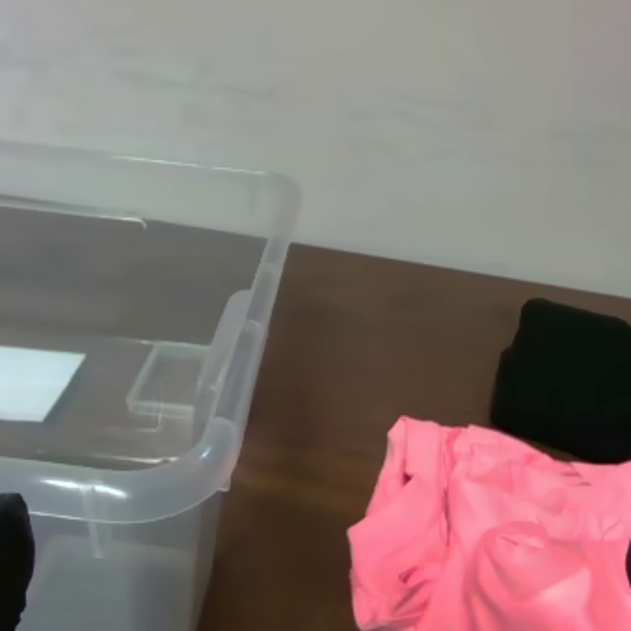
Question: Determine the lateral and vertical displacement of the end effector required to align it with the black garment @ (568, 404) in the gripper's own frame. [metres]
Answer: 0.148 to the right, then 0.130 down

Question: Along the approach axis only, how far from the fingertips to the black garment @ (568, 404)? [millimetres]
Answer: 253

